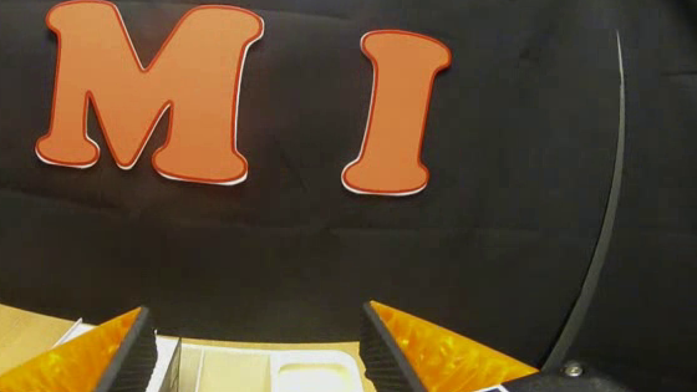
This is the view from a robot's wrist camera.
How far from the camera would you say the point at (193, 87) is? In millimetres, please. 536
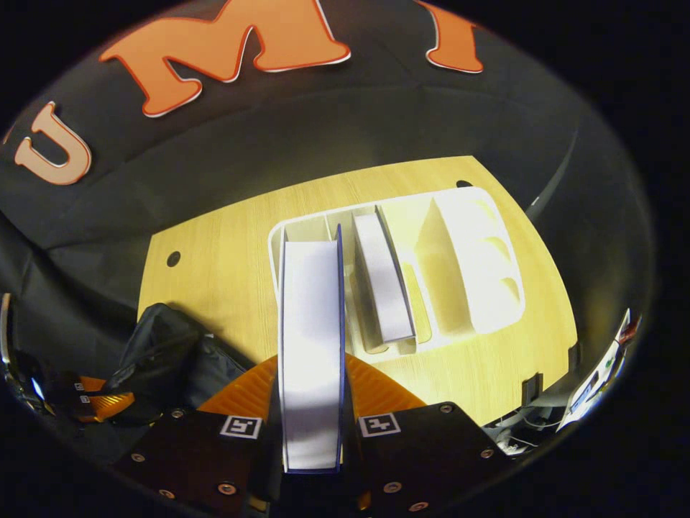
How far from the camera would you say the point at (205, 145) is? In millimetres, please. 359
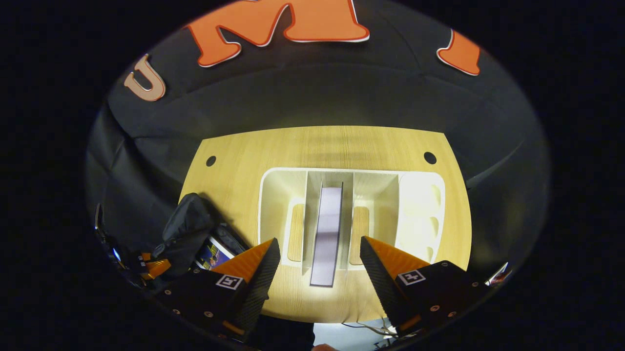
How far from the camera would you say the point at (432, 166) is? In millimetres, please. 430
